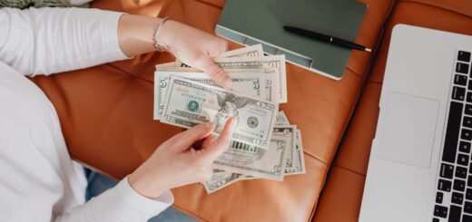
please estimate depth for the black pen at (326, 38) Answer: Roughly 91.9 centimetres
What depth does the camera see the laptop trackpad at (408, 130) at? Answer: Roughly 88.8 centimetres
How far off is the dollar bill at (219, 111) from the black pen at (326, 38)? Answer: Roughly 18.9 centimetres
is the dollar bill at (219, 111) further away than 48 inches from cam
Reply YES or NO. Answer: NO
